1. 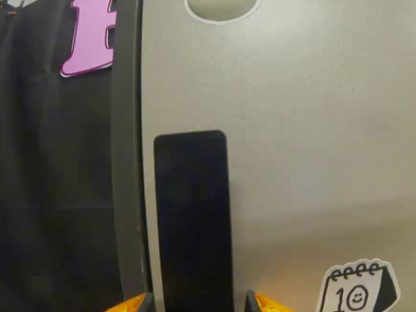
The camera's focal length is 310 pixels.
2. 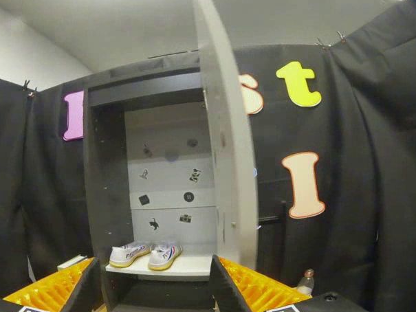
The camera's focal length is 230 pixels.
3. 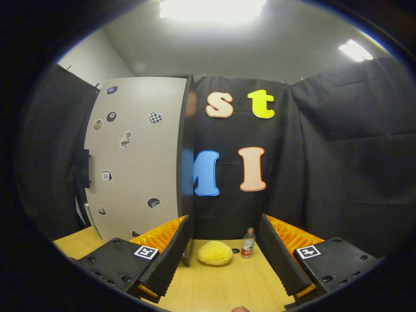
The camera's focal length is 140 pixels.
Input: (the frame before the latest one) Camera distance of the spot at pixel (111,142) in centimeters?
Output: I'd estimate 68.6 cm.
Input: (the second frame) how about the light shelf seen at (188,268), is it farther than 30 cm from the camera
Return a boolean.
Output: true
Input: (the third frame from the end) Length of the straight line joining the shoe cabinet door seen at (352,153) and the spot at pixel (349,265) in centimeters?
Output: roughly 6.7 cm
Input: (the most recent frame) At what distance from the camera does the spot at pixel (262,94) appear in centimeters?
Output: It's 104.9 cm away.
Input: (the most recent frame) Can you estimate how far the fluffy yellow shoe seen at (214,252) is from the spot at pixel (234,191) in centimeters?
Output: 54.8 cm or so.
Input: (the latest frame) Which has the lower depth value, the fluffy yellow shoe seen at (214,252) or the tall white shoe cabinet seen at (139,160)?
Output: That's the tall white shoe cabinet.
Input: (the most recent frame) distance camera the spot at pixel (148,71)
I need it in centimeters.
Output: Approximately 150.3 cm.
